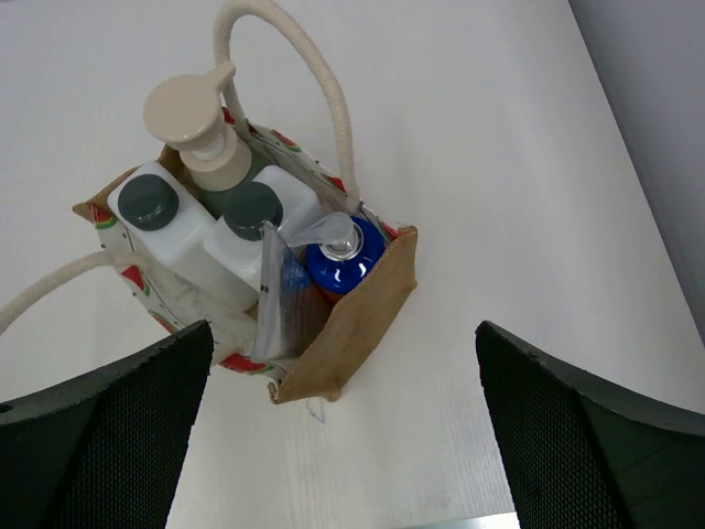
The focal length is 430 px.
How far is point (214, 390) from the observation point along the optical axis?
0.403m

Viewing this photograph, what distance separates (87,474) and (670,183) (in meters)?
0.509

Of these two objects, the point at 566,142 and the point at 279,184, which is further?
the point at 566,142

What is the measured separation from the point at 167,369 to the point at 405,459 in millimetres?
309

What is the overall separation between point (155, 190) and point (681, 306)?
1.466ft

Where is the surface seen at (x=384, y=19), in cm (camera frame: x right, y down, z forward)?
(3.9, -29.9, 51.4)

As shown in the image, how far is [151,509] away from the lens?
104mm

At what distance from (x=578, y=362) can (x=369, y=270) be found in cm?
23.2

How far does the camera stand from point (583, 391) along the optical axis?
0.087 meters

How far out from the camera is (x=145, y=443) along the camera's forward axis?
10.1cm

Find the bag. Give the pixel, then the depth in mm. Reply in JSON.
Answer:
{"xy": [353, 321], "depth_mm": 297}

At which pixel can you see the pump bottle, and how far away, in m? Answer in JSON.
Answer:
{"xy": [204, 133], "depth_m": 0.254}

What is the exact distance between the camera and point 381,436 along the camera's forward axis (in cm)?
37.9

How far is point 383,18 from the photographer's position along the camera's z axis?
0.515 m

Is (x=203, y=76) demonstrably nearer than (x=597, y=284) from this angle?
Yes

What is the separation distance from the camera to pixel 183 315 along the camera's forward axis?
0.325 meters

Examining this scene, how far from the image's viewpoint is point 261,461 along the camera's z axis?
381 millimetres

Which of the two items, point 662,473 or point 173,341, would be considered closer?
point 662,473

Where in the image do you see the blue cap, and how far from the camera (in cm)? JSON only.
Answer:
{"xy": [344, 256], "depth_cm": 26.9}

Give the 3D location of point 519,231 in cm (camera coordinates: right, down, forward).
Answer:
(16.4, -3.6, 42.2)
